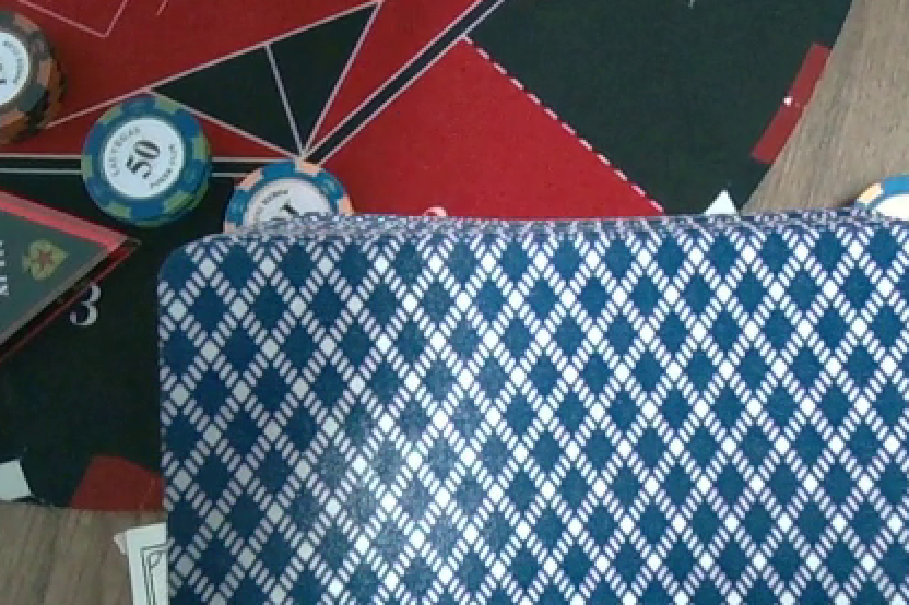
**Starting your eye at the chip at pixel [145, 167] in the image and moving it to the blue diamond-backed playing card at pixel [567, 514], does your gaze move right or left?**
right

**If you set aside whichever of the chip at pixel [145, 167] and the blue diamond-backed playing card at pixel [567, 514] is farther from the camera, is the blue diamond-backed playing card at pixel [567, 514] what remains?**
yes

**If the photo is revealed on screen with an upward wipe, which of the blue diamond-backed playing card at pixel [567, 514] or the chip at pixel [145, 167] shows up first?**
the blue diamond-backed playing card

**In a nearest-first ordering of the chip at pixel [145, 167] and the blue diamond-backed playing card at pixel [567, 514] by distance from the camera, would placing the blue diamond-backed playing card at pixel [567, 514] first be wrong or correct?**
correct

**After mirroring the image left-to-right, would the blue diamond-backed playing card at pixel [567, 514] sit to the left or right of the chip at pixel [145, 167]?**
left

